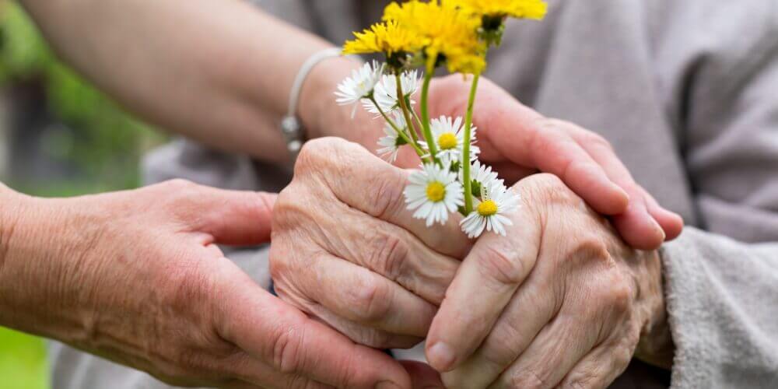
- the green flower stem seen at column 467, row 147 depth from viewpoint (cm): 48.8
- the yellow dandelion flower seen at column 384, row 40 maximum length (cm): 3.3
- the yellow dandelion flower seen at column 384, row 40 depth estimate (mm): 475
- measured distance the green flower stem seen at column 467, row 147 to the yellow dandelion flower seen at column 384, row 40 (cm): 5.7
